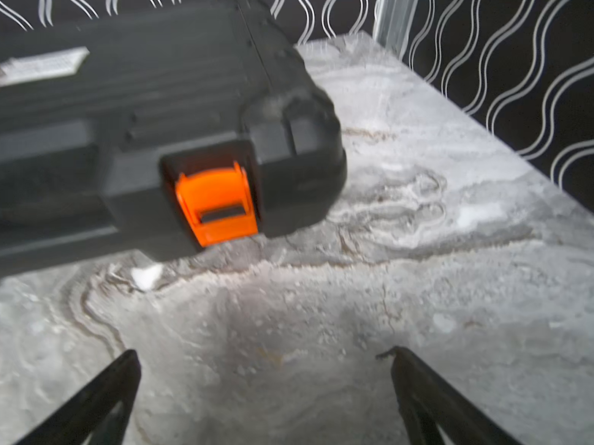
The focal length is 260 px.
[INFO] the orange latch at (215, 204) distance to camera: 13.4cm
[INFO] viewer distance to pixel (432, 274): 16.3cm
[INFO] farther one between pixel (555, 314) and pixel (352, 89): pixel (352, 89)
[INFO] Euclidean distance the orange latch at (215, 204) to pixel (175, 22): 20.0cm
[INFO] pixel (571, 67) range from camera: 22.3cm
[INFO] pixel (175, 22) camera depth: 22.4cm
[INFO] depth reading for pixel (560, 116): 23.4cm
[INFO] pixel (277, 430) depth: 11.5cm
